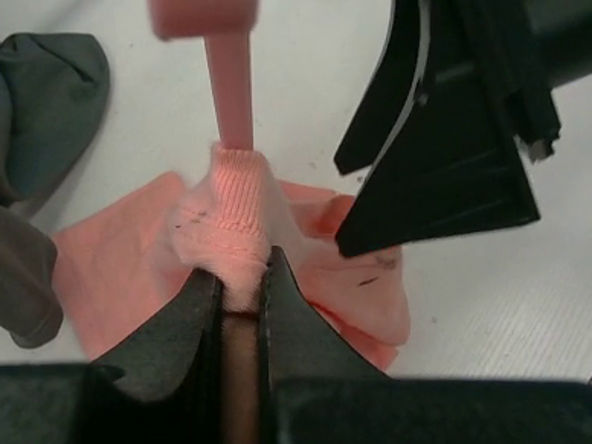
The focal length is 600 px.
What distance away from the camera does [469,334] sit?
46.4 centimetres

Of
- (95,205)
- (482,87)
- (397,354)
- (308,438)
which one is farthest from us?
(95,205)

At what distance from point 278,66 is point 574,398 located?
1.759 ft

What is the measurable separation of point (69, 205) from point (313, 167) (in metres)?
0.213

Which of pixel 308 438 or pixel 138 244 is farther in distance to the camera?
pixel 138 244

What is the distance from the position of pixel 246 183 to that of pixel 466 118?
4.95 inches

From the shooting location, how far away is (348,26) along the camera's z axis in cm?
56.3

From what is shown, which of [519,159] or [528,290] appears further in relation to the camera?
[528,290]

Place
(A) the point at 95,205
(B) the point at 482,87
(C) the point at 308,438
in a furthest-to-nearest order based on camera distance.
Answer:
1. (A) the point at 95,205
2. (B) the point at 482,87
3. (C) the point at 308,438

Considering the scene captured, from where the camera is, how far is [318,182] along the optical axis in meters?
0.509

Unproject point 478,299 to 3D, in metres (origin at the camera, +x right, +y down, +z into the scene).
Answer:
(0.142, 0.060, 0.474)

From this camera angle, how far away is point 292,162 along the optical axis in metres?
0.516

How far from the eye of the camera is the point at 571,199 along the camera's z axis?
0.501 metres

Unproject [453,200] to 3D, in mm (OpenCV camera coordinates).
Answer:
(62, -9, 237)

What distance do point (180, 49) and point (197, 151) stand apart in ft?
0.367

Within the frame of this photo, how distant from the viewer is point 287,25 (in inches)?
22.22

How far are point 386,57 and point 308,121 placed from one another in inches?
8.74

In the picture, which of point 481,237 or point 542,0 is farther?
point 481,237

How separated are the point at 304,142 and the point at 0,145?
24.4cm

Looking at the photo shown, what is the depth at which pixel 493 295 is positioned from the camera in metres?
0.475

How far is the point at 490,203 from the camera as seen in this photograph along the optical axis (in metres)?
0.235

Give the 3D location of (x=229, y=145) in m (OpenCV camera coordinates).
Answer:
(-0.014, -0.016, 0.123)

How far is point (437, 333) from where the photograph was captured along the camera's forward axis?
465mm
